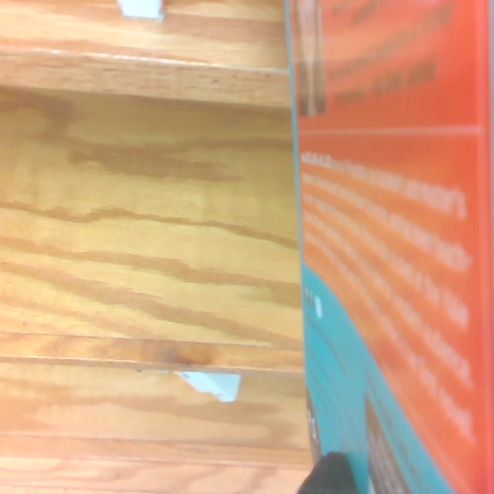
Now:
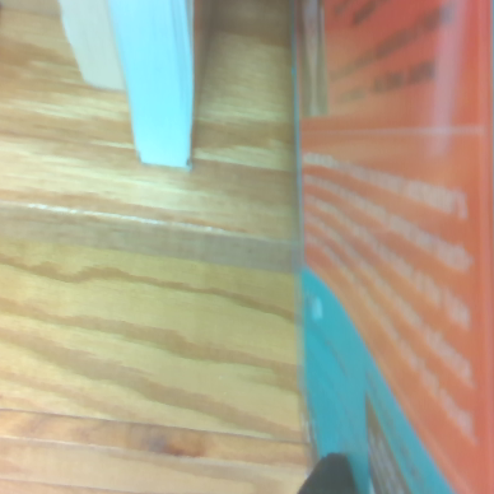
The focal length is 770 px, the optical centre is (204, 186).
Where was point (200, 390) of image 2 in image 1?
[205, 309]
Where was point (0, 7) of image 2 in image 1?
out of view
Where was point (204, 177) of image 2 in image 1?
[174, 25]
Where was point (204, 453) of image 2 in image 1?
[212, 361]
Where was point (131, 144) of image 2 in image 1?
[114, 4]
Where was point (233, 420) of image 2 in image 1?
[237, 333]
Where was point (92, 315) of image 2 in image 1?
[103, 249]
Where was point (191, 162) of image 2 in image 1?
[163, 13]
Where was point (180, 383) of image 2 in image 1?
[186, 304]
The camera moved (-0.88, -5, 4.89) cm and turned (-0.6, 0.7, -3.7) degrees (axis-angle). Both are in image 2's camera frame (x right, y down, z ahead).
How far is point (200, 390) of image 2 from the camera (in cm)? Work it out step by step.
Same point in image 1: (205, 309)
Lens distortion: small
Without the rotation = (205, 309) rotated by (0.6, -0.7, 3.7) degrees = (188, 300)
Parallax in y = 300 - 390 = -90 px
Pixels from centre = 300 - 186 = 114 px
Depth = (focal length * move down - pixels from centre * move ahead) / parallax = (770 * (-5) - 114 * 4.89) / (-90) = (-3850 - 557.46) / (-90) = -4407.46 / (-90) = 49.0 cm
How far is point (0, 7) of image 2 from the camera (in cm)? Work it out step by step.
Same point in image 1: out of view, so can't triangulate
Depth: about 20.2 cm
